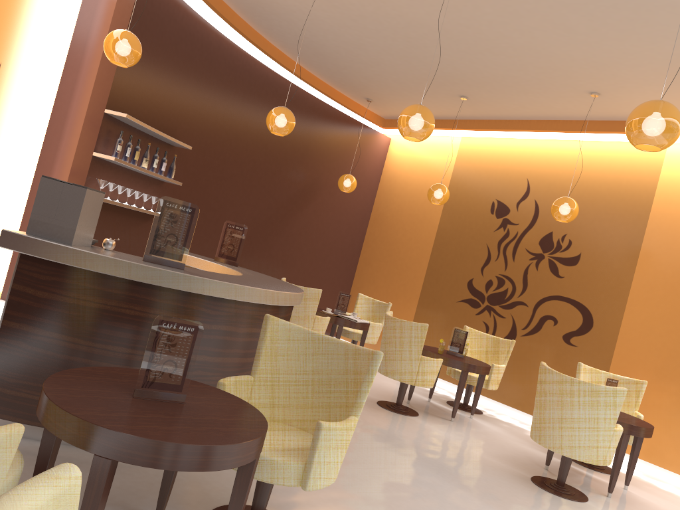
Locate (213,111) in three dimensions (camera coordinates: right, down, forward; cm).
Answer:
(-163, -184, 758)

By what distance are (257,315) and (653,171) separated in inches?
227

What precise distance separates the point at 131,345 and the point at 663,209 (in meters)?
6.47

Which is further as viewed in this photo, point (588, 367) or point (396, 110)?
point (396, 110)

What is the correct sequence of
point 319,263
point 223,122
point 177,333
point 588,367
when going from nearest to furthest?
point 177,333, point 588,367, point 223,122, point 319,263

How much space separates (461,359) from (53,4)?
574 centimetres

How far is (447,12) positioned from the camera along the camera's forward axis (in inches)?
224

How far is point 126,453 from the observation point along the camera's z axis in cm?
191

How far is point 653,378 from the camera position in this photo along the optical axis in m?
6.88

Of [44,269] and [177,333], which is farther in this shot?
[44,269]

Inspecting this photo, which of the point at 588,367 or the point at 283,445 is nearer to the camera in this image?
the point at 283,445

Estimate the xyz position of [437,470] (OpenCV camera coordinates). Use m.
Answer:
(0.78, 1.71, 4.69)

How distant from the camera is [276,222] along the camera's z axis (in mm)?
9051

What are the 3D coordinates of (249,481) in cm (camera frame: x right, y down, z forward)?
(-35, 87, 226)

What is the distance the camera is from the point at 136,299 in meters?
3.37

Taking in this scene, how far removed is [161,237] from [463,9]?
3.71 meters

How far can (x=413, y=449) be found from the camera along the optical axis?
5083 millimetres

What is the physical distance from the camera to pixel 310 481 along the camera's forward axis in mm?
2674

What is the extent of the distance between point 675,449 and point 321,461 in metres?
5.61

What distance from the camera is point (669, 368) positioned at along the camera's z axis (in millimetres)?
6789

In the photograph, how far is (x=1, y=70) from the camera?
5.41 metres

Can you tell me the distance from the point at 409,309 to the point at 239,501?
7.45m

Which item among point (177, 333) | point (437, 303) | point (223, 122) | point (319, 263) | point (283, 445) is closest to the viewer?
point (177, 333)
